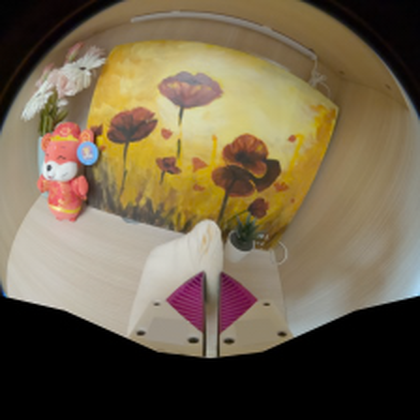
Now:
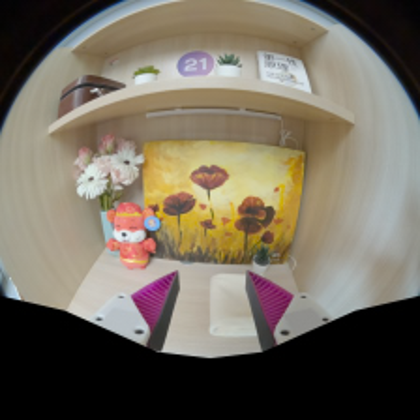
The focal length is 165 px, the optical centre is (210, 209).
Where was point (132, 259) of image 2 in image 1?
[58, 206]
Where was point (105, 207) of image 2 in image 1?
[44, 130]
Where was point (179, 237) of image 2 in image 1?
[122, 179]
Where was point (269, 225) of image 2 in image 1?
[265, 190]
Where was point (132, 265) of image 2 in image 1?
[60, 214]
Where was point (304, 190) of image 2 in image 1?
[326, 157]
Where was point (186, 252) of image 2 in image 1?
[130, 204]
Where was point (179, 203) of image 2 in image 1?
[131, 124]
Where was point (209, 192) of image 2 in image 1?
[182, 111]
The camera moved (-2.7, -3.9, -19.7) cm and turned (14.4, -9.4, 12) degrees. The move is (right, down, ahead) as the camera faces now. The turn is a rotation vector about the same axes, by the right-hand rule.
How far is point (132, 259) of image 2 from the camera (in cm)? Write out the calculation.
Match in image 1: (58, 206)
Lens distortion: too large to triangulate
Depth by eye ≈ 46.4 cm
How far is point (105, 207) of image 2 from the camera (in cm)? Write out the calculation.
Match in image 1: (44, 130)
Lens distortion: too large to triangulate
Depth by eye ≈ 44.7 cm
